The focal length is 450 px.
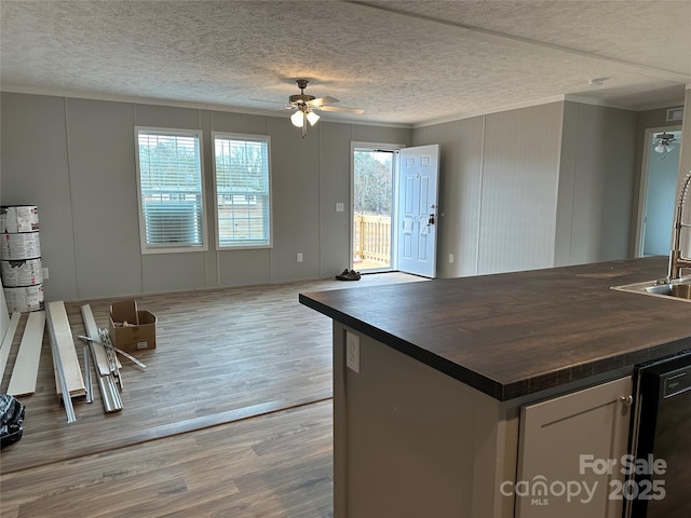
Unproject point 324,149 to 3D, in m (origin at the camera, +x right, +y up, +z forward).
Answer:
(-0.32, 1.67, 6.86)

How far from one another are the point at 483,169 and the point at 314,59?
10.8ft

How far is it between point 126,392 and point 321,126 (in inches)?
193

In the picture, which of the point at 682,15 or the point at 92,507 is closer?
the point at 92,507

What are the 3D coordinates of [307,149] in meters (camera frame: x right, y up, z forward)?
(-0.57, 1.63, 6.71)

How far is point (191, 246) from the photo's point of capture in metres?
6.05

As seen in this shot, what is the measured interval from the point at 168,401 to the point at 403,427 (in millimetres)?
2060

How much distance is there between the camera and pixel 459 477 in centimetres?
111

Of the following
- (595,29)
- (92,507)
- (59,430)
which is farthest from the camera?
(595,29)

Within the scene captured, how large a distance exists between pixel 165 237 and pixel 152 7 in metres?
3.54

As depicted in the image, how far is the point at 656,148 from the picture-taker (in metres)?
5.73

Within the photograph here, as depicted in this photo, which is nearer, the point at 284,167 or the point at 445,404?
the point at 445,404

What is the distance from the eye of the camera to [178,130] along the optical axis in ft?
18.9

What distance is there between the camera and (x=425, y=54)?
3727 millimetres

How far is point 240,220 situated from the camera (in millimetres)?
6352

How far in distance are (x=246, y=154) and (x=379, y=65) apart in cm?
282

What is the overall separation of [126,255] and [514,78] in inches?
194

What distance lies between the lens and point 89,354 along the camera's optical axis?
3.65 metres

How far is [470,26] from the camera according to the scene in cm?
314

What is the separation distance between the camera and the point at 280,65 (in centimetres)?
405

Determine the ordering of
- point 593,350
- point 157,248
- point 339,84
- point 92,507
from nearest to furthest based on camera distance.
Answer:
point 593,350
point 92,507
point 339,84
point 157,248

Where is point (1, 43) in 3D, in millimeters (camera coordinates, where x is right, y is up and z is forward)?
(-2659, 1666, 3480)

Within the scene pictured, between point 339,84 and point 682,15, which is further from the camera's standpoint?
point 339,84
